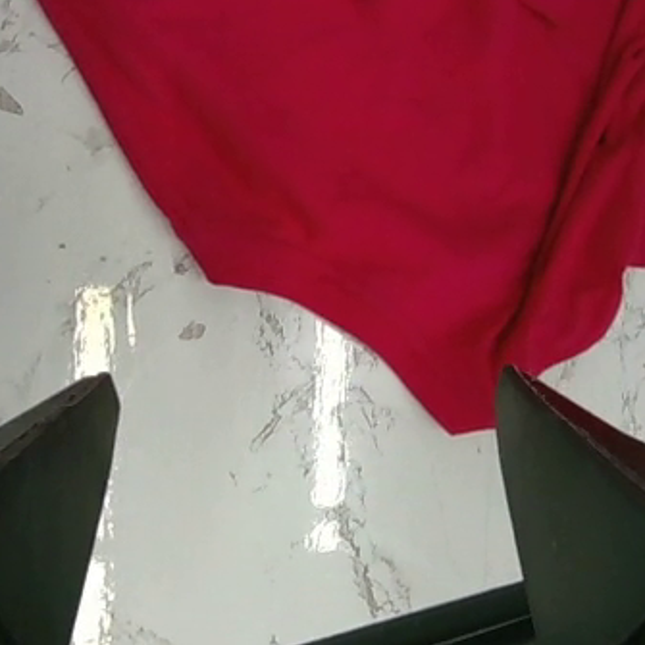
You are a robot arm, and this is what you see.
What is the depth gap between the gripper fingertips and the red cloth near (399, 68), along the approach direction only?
8.0 inches ahead.
